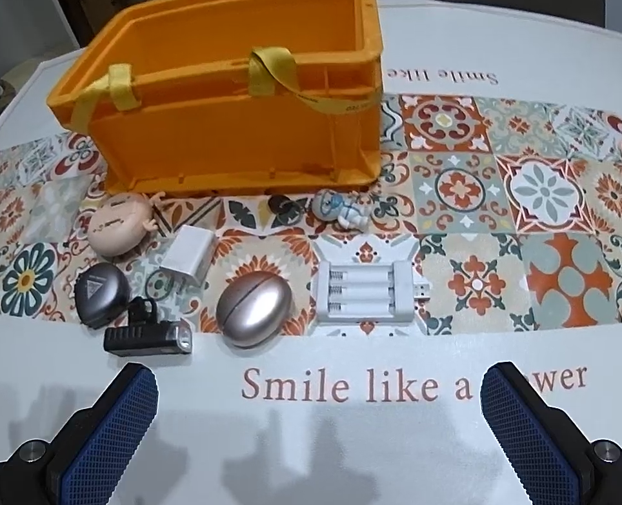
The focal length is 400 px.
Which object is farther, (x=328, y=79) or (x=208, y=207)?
(x=208, y=207)

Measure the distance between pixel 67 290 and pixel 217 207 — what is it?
0.589 ft

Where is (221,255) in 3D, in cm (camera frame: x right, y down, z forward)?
(-8.0, 0.3, 35.0)

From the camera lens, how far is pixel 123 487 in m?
0.25

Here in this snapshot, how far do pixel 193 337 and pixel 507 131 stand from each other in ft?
1.27

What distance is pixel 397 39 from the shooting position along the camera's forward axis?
1.684 ft

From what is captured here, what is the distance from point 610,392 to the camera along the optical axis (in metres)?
0.24

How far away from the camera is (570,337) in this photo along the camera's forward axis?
27.3 cm

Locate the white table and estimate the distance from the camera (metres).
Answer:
(441, 454), 0.246 metres

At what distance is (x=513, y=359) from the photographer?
27.2 centimetres

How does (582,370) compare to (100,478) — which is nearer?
(100,478)

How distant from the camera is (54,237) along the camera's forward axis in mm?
391

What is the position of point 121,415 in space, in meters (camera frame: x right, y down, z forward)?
(-0.049, 0.042, 0.088)

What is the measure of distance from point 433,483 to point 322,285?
17.2 centimetres

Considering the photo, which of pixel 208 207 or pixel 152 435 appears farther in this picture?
pixel 208 207

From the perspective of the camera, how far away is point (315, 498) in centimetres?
24.0

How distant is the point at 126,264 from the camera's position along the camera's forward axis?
359mm

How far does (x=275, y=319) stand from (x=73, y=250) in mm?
252
